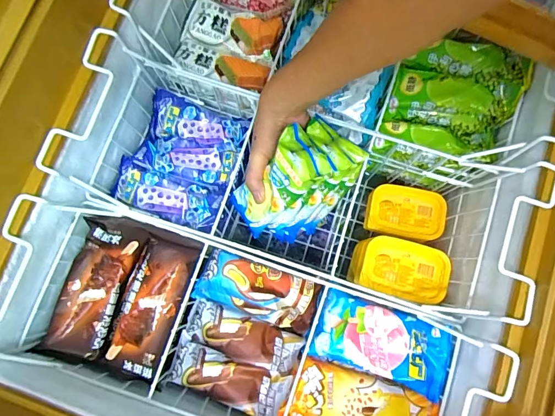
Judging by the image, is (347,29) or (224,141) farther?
(224,141)

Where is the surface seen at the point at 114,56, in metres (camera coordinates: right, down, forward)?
(-0.208, -0.193, 0.494)

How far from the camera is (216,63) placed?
0.604 meters

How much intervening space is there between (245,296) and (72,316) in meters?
0.235

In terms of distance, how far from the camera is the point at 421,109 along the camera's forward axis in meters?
0.588

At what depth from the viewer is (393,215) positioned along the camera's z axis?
65.7cm

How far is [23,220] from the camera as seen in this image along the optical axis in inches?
17.24

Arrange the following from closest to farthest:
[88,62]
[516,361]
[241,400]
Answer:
[516,361] < [88,62] < [241,400]

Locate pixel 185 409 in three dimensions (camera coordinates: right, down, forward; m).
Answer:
(-0.118, 0.259, 0.496)

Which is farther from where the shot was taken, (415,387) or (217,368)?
(217,368)

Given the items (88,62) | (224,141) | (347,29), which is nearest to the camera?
(347,29)

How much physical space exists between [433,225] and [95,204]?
20.66 inches

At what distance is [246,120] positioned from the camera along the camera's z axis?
0.637 meters

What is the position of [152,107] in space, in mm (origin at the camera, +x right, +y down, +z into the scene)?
(-200, -161, 618)

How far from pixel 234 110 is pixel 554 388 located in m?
0.555

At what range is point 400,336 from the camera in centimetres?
51.3

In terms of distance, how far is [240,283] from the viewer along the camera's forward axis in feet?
1.785

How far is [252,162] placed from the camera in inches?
19.89

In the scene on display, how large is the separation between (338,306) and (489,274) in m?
0.197

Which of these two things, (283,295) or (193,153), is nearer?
(283,295)

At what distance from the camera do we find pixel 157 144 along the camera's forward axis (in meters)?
0.622

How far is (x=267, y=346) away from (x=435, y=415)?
9.20 inches

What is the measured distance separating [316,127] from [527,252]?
0.284 m
